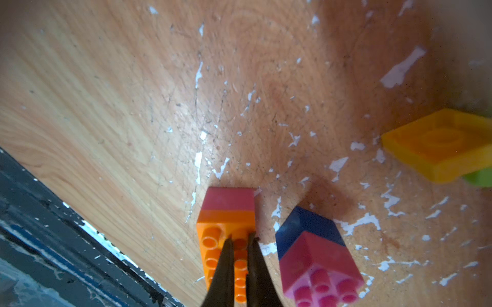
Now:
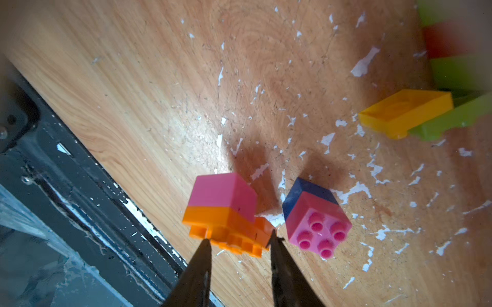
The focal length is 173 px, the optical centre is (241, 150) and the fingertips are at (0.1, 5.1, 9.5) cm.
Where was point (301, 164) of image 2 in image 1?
[301, 191]
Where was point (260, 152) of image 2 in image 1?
[251, 176]
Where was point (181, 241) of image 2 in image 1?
[154, 267]
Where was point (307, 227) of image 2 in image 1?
[308, 286]
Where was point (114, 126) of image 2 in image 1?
[51, 134]
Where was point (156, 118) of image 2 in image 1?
[110, 127]
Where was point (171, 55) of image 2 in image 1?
[123, 39]
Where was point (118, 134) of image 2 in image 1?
[57, 145]
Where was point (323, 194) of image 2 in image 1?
[327, 233]
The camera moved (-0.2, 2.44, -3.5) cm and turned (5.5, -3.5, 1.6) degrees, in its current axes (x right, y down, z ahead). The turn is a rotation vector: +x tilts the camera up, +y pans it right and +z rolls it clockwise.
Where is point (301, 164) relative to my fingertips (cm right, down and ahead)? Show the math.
Match in image 1: (301, 191)
Lens distortion: small
With the camera's turn undone = (301, 191) rotated by (-5.5, 3.5, -1.6) degrees = (316, 208)
Parallax in y = 208 - 164 = 44 px
Pixels from centre = 208 - 150 = 58 px
Depth = (focal length * move down - pixels from centre * move ahead) / parallax = (173 * 2.44 - 58 * (-3.5)) / 44 = (422.12 - (-203)) / 44 = 625.12 / 44 = 14.2 cm
Right of the camera = (x - centre x) * depth / focal length = (301 - 241) * 14.2 / 173 = 4.9 cm
Down from the camera = (y - centre y) * depth / focal length = (164 - 150) * 14.2 / 173 = 1.1 cm
Offset = (right, down, depth) - fingertips = (4.9, 1.1, 14.2) - (0.1, 5.1, 9.5) = (4.8, -4.0, 4.7) cm
Is that point where the fingertips would close? no
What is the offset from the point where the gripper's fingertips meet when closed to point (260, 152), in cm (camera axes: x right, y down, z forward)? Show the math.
Match in image 1: (251, 176)
Lens distortion: small
With the camera's turn undone = (251, 176) rotated by (-5.5, 3.5, -1.6) degrees = (263, 193)
Parallax in y = 193 - 152 = 41 px
Pixels from centre = 193 - 150 = 43 px
Depth = (focal length * move down - pixels from centre * move ahead) / parallax = (173 * 2.44 - 43 * (-3.5)) / 41 = (422.12 - (-150.5)) / 41 = 572.62 / 41 = 14.0 cm
Right of the camera = (x - centre x) * depth / focal length = (260 - 241) * 14.0 / 173 = 1.5 cm
Down from the camera = (y - centre y) * depth / focal length = (152 - 150) * 14.0 / 173 = 0.2 cm
Offset = (right, down, depth) - fingertips = (1.5, 0.2, 14.0) - (0.1, 5.1, 9.5) = (1.4, -4.9, 4.5) cm
Is that point where the fingertips would close? no
